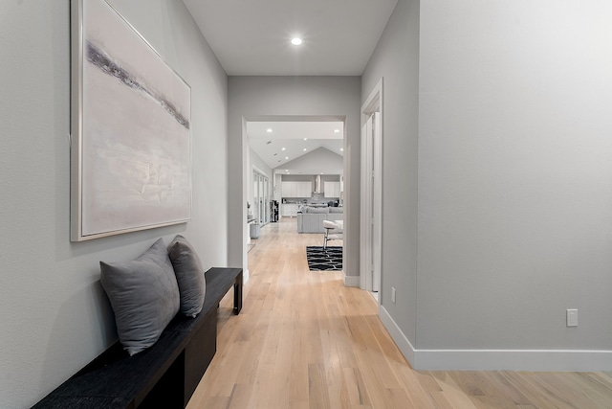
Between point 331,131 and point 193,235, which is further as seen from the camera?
point 331,131

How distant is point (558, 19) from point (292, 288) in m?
3.32

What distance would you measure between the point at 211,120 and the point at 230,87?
2.80 feet

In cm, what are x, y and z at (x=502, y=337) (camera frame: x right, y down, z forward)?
(128, 87, 193)

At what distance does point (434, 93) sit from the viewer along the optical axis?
6.23 feet

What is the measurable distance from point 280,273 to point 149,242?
2.73 metres

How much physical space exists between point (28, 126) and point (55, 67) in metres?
0.28

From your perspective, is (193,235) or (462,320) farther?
(193,235)

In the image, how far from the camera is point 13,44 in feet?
3.16

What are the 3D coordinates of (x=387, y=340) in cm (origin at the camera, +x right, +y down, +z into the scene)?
(64, 107, 233)

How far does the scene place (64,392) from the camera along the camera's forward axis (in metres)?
1.09

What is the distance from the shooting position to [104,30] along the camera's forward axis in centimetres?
135

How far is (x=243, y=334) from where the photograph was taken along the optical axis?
2.41 meters

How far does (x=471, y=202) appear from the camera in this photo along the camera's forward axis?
191cm

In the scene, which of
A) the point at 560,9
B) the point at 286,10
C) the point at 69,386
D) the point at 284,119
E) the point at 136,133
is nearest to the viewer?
the point at 69,386

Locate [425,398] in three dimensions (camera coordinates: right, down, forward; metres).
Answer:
(0.66, 1.08, 1.65)

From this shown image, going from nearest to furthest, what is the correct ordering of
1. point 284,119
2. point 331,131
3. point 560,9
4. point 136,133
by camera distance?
1. point 136,133
2. point 560,9
3. point 284,119
4. point 331,131

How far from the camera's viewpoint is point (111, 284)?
4.25 ft

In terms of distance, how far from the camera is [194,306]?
177cm

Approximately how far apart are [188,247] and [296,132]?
21.1ft

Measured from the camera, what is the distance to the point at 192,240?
8.26 feet

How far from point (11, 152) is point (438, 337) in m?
2.30
